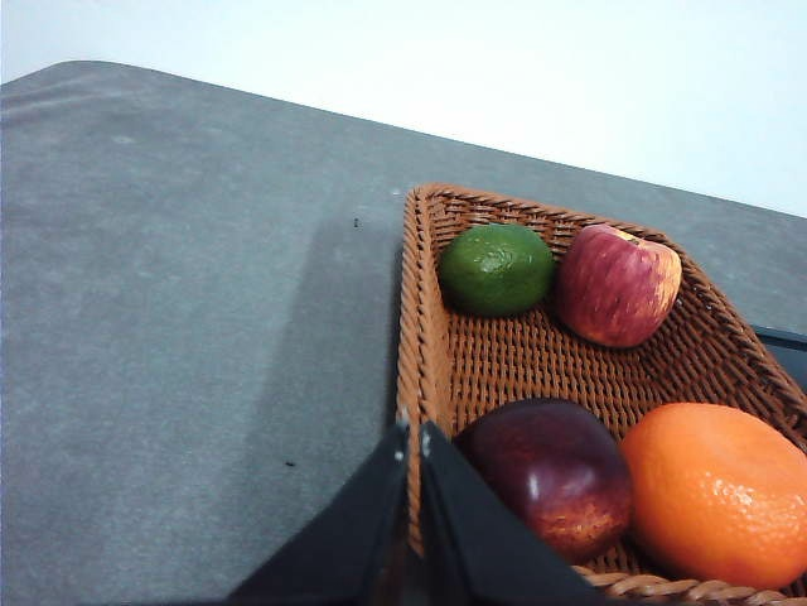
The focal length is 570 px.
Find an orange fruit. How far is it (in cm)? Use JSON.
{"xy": [714, 494], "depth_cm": 20.6}
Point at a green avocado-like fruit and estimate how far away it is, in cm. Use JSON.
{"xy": [494, 269], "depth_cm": 33.5}
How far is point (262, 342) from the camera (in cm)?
31.8
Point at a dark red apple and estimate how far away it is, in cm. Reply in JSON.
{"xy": [549, 475], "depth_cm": 19.2}
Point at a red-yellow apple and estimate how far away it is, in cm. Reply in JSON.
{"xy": [619, 285], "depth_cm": 33.2}
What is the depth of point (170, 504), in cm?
22.7
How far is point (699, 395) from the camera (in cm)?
31.6
